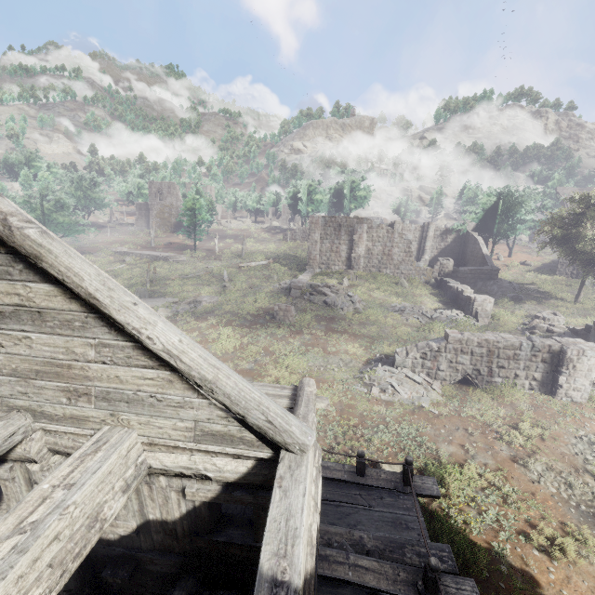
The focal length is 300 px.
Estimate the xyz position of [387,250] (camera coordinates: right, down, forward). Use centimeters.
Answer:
(986, -516, 3269)

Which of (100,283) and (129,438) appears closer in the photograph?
(100,283)

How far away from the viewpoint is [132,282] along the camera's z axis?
31.7m

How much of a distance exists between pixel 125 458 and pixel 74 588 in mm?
3730

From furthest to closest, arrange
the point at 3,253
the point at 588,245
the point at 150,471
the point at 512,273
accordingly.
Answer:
the point at 512,273 > the point at 588,245 > the point at 150,471 > the point at 3,253

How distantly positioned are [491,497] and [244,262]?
3356 centimetres

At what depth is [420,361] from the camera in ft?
47.4

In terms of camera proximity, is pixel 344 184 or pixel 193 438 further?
pixel 344 184

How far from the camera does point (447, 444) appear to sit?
10883 mm

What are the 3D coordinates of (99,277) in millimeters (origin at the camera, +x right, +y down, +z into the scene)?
(-2480, -251, 3734)

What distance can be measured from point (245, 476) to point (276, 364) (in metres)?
11.2

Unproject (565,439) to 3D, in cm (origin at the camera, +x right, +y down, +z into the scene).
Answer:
(1001, 529, 1110)

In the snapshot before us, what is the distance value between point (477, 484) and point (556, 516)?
1.91m

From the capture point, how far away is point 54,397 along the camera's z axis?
4266 millimetres

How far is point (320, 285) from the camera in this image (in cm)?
2472

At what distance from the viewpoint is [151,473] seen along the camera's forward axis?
444 cm

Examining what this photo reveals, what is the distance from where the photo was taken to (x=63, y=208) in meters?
42.2

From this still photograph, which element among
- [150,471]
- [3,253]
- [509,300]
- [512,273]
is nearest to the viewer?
[3,253]

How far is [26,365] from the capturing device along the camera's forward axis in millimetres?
4203

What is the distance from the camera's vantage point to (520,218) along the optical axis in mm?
40344

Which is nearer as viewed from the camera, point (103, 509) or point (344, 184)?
point (103, 509)

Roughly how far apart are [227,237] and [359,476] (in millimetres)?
54816

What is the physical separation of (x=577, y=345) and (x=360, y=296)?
14152 mm
